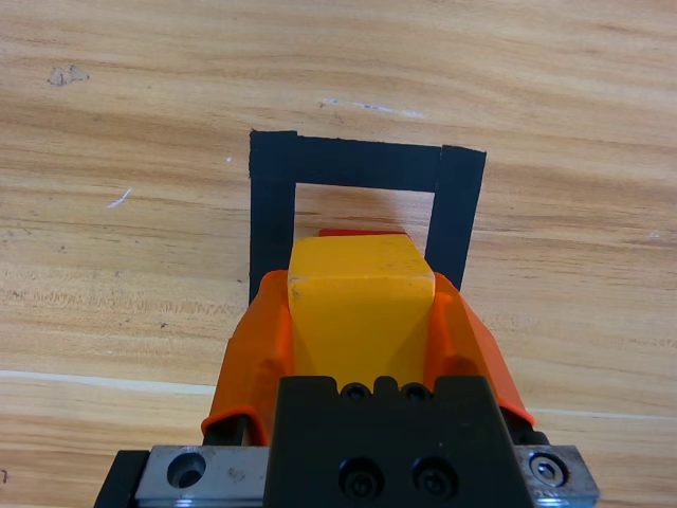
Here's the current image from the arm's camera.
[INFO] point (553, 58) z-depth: 16.9 cm.
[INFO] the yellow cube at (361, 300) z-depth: 11.8 cm.
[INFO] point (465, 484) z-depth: 6.2 cm.
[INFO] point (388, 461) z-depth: 6.6 cm.
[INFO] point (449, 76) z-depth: 17.1 cm.
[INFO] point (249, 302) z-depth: 20.3 cm.
